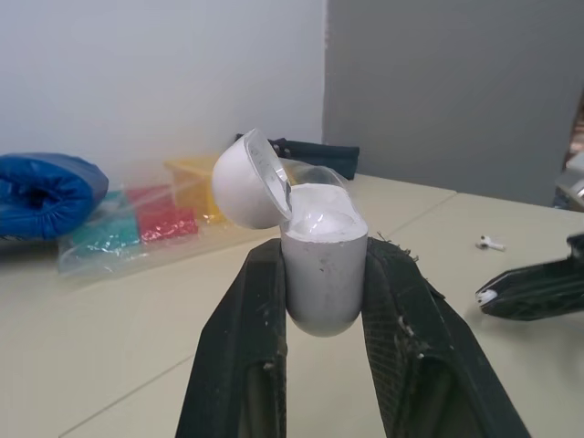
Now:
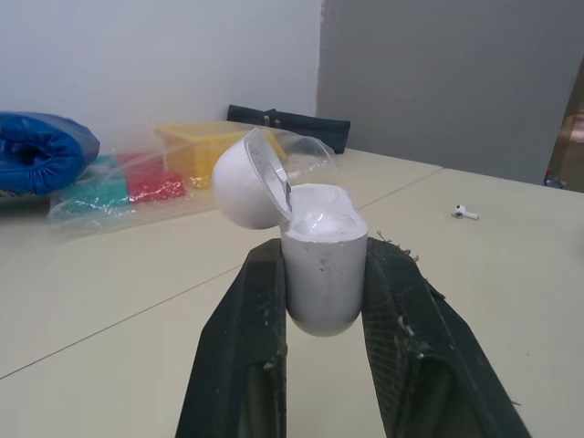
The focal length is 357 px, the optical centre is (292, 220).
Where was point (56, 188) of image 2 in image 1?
[65, 232]
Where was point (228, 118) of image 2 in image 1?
hidden
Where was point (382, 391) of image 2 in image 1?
on the gripper
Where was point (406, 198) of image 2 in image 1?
[427, 227]
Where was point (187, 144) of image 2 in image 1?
[198, 180]
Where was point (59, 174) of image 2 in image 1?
[69, 217]
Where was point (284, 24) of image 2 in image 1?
[288, 55]
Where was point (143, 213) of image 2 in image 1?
[156, 256]
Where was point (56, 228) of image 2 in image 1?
[65, 276]
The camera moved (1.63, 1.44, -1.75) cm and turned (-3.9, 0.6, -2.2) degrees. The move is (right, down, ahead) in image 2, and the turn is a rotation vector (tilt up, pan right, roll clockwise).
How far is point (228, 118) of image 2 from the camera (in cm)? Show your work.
In image 1: hidden, so can't triangulate
Depth by eye ~ 77.5 cm
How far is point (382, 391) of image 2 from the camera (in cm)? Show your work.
In image 1: it moves with the camera, so can't triangulate
Depth by eye ~ 7.2 cm
